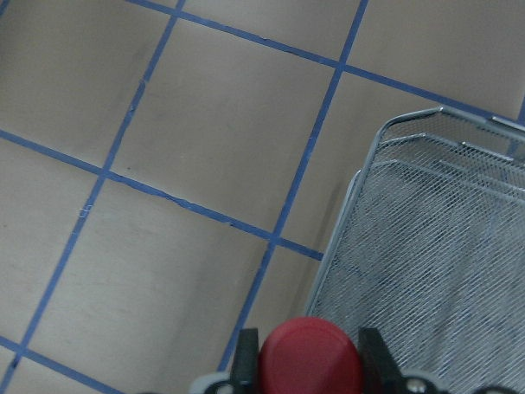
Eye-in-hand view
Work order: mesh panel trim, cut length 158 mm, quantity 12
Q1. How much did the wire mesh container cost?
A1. The photo can't tell me what it cost.

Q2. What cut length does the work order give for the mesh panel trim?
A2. The cut length is 158 mm.

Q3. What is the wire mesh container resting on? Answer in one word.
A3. Floor

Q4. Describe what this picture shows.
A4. A rounded red object is at the gripper at the bottom edge, above a tiled floor with dark grout lines and a silver wire mesh container on the right.

Q5. The point at pixel column 309, row 371 closer than 0.4 inches to the fingertips?
A5. No

